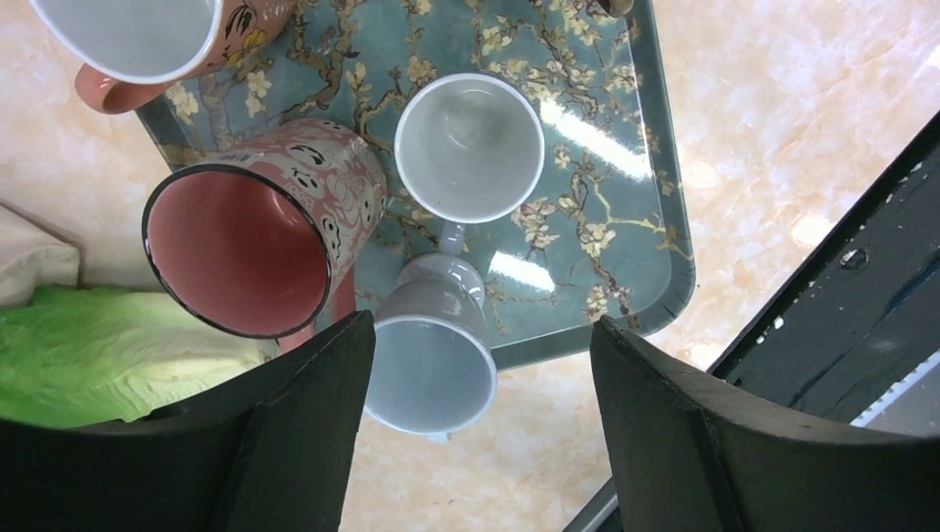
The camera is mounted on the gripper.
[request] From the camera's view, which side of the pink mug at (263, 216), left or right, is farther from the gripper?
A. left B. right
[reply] A. left
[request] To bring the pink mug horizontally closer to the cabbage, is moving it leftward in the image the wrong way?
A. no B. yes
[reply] A. no
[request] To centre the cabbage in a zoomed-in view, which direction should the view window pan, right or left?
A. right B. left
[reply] B. left
